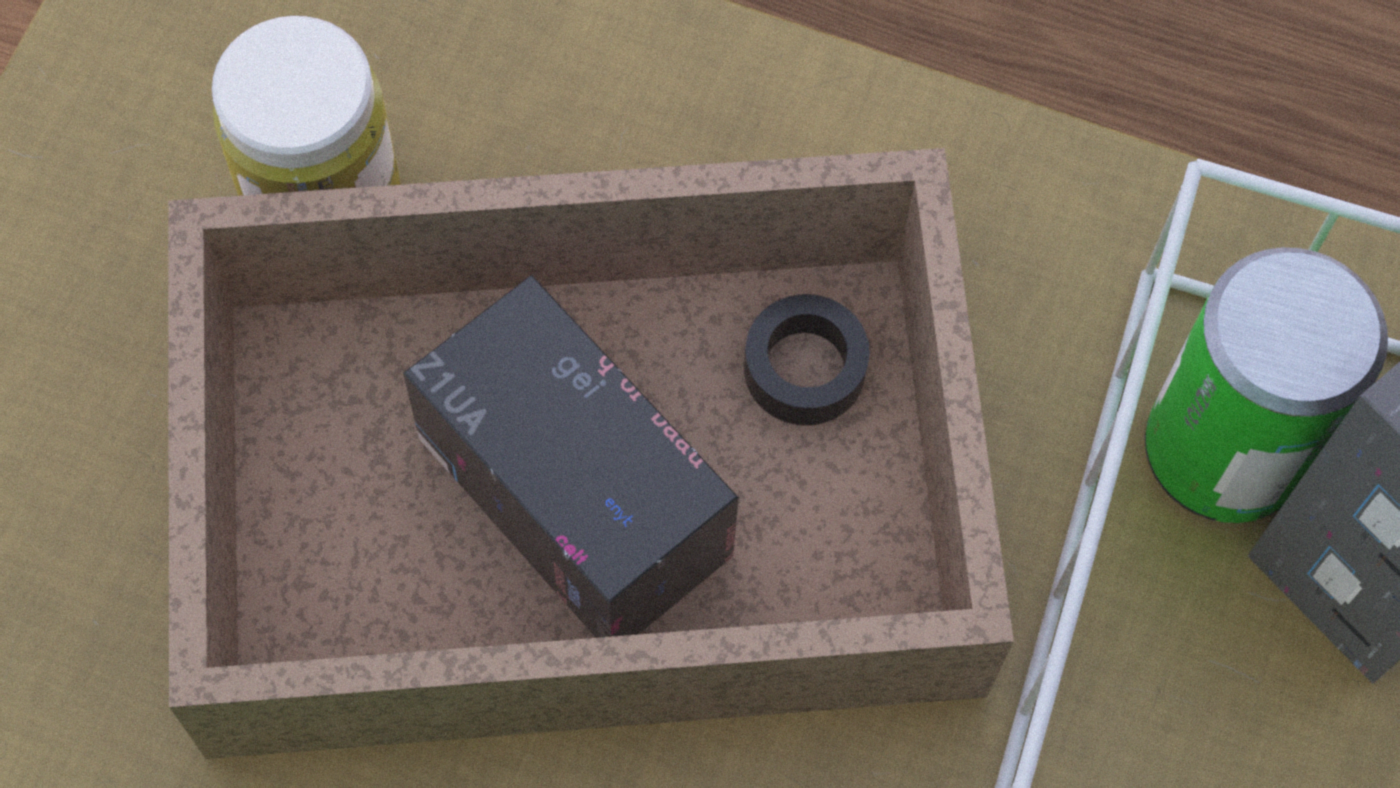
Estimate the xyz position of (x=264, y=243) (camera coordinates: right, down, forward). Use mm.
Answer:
(-169, -58, 938)

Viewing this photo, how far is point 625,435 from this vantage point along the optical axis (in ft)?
2.941

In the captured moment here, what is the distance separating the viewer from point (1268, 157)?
5.842ft

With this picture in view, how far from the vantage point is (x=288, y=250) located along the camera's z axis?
3.102 ft

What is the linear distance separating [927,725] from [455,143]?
0.316 m

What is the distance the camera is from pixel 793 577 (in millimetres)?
949

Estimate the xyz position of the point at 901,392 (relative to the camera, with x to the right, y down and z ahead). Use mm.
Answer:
(82, -1, 980)

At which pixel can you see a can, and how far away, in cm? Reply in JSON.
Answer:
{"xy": [1263, 383], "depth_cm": 85.4}

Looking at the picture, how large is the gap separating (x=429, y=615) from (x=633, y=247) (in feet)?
0.548

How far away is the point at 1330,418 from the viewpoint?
0.862 m

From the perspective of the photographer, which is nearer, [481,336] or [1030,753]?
[1030,753]

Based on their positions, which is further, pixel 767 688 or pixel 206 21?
pixel 206 21

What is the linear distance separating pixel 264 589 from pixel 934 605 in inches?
10.29

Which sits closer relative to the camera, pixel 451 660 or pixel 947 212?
pixel 451 660

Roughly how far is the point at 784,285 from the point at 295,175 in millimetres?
206

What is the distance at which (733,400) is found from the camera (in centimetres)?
97.7

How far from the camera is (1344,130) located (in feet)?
5.874

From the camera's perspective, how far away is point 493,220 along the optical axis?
0.937m

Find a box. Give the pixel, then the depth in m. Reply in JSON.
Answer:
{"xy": [572, 462], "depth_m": 0.892}
